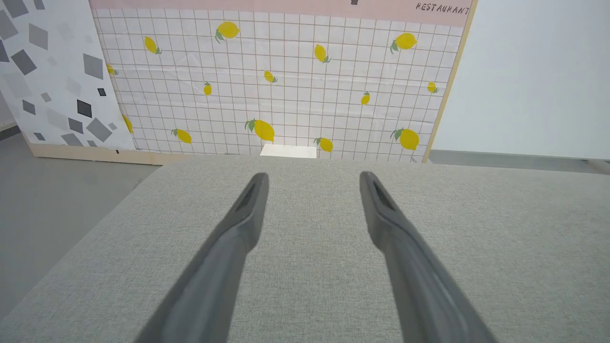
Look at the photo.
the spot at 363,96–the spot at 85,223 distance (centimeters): 111
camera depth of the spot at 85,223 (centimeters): 81
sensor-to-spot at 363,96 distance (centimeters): 88
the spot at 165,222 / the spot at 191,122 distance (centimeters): 75
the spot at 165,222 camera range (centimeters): 30
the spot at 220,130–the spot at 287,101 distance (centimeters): 31
